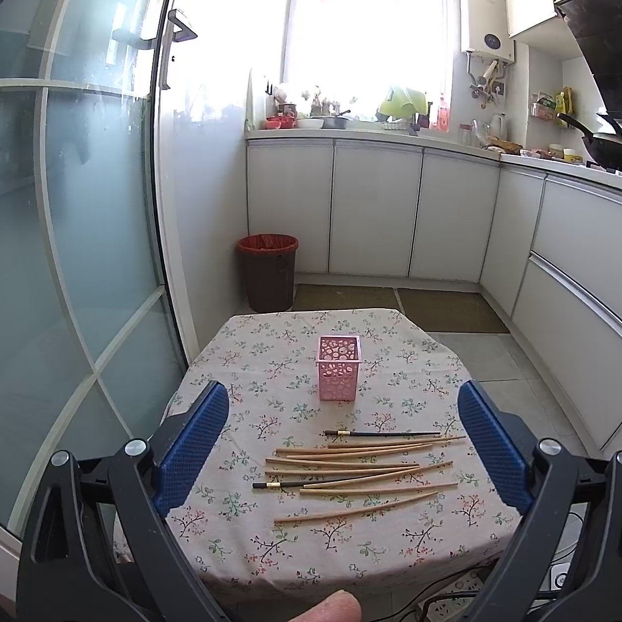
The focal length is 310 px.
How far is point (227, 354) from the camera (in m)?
0.649
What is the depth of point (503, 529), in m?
0.309
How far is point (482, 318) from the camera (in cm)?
136.3
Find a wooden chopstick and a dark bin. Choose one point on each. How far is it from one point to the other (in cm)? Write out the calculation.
Wooden chopstick: pixel (425, 495), depth ≈ 37.4 cm
Dark bin: pixel (266, 256), depth ≈ 116.5 cm
Offset in the image plane ≈ 63.3 cm
Depth offset = 116.5 - 37.4 = 79.1 cm
Total distance = √(offset in the image plane² + depth offset²) = √(63.3² + 79.1²) = 101.3 cm
